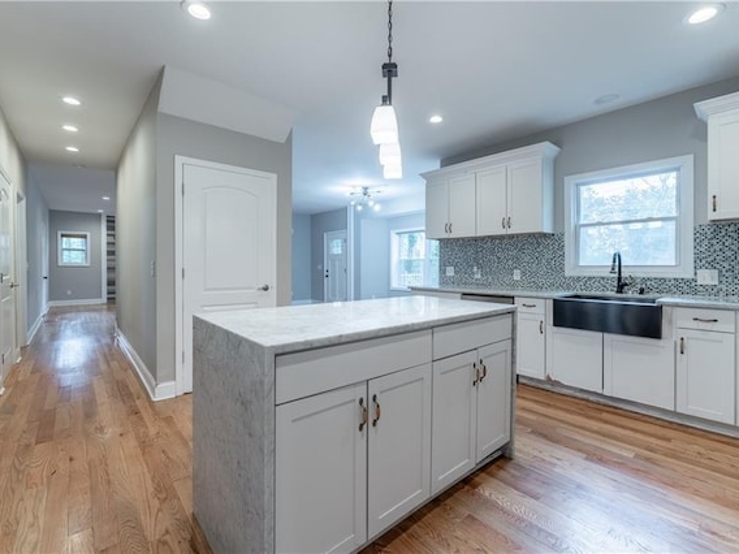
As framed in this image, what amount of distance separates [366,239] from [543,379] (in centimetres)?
565

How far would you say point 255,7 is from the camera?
2.14 meters

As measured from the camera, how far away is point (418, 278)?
8.12m

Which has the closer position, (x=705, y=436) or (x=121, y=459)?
(x=121, y=459)

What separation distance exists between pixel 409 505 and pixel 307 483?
596mm

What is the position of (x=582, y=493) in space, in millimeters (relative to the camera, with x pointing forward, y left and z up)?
(1904, -1076, -1096)

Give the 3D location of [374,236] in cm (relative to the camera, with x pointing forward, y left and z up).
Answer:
(870, -11, 95)

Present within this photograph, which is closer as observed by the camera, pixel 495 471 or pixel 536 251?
pixel 495 471

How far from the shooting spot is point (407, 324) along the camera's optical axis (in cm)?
156

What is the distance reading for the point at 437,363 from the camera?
5.68 feet

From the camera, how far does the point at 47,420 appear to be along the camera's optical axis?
2.72 m

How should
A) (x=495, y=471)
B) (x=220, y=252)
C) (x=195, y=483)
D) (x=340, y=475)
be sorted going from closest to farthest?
1. (x=340, y=475)
2. (x=195, y=483)
3. (x=495, y=471)
4. (x=220, y=252)

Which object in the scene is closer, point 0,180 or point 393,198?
point 0,180

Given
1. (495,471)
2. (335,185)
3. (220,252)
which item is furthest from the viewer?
(335,185)

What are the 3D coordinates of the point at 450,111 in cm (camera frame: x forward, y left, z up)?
(355, -77, 156)

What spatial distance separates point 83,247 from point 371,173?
8.96 meters

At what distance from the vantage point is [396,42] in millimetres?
2446

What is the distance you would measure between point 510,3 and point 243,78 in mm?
1971

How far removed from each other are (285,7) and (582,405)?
3.60m

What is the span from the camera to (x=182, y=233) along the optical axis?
3258 millimetres

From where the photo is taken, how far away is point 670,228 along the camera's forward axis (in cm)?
325

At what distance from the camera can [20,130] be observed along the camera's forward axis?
4294mm

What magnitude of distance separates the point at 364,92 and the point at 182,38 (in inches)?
54.6
